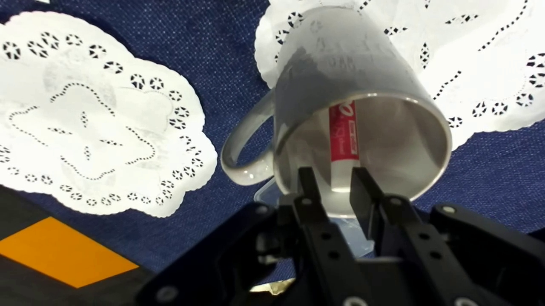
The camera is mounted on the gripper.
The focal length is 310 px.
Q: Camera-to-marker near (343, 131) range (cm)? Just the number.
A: 17.3
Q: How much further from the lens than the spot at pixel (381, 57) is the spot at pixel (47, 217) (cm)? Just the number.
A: 142.6
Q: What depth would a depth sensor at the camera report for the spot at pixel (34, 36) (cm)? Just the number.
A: 22.7
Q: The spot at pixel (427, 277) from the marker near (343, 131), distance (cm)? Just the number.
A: 10.4
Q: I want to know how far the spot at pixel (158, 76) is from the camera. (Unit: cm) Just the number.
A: 25.1
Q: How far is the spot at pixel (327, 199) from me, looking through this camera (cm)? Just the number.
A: 17.4
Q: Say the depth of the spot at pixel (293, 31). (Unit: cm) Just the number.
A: 21.9
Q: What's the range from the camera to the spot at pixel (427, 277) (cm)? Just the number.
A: 7.8
